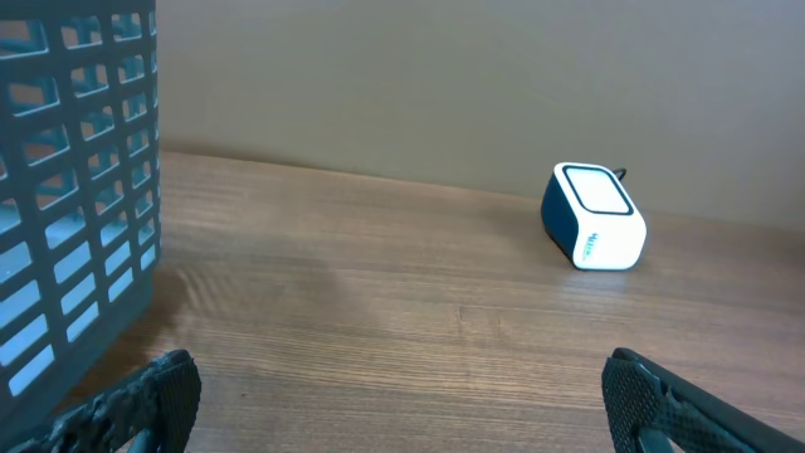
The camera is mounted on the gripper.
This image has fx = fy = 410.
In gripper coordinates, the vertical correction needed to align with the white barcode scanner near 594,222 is 12.2 centimetres down.
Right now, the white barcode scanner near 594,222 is 42.1 centimetres from the gripper tips.
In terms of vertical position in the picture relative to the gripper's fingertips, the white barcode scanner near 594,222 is further up.
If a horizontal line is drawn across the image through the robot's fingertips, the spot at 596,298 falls above it.
